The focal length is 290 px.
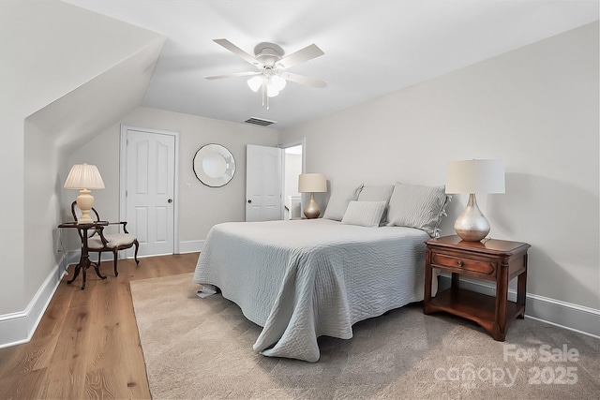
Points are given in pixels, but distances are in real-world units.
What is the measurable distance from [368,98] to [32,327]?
13.1 feet

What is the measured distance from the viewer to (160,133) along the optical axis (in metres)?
4.44

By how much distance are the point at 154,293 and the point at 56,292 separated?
947mm

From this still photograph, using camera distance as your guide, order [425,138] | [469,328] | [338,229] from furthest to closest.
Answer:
[425,138] → [338,229] → [469,328]

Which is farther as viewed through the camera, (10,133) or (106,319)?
(106,319)

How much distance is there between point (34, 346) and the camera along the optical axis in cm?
182

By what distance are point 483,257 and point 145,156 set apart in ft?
14.6

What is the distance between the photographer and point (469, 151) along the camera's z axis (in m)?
2.78

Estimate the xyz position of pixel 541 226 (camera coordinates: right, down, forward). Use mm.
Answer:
(1960, 213, 2314)

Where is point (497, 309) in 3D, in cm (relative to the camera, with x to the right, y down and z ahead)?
(137, 76, 198)

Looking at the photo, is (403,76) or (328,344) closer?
(328,344)

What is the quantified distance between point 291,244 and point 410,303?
146cm

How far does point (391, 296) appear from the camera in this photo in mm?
2246

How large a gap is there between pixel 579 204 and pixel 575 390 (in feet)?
4.36

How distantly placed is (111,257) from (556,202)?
204 inches

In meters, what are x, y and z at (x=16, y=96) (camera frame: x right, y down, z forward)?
(-1.80, -0.65, 1.81)

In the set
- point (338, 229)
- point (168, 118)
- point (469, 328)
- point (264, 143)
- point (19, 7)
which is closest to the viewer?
point (19, 7)

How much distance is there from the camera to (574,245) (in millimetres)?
2162

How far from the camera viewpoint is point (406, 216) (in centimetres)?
285

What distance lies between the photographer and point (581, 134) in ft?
6.98

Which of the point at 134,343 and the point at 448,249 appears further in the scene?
the point at 448,249

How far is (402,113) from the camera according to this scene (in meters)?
3.39

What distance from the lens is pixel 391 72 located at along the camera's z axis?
9.66 feet
